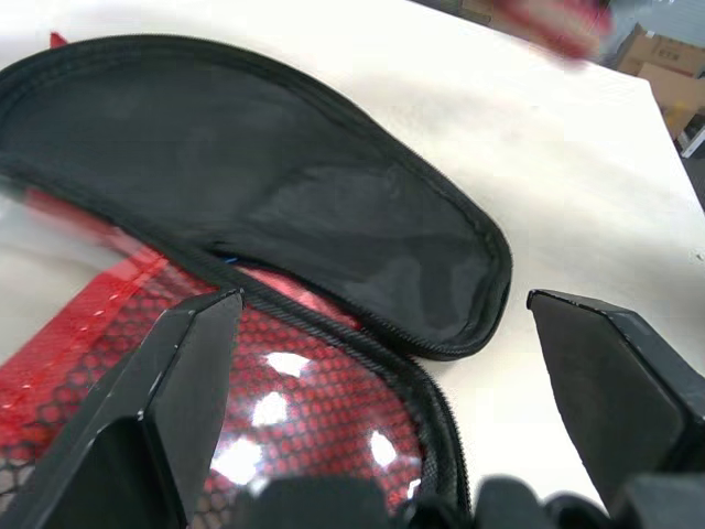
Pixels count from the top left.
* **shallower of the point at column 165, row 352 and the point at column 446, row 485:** point at column 165, row 352
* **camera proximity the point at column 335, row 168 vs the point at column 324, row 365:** point at column 324, row 365
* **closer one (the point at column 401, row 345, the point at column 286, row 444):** point at column 286, row 444
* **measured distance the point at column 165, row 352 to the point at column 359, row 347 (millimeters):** 103
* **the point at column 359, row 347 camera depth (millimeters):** 164
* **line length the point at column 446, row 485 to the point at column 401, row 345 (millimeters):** 55
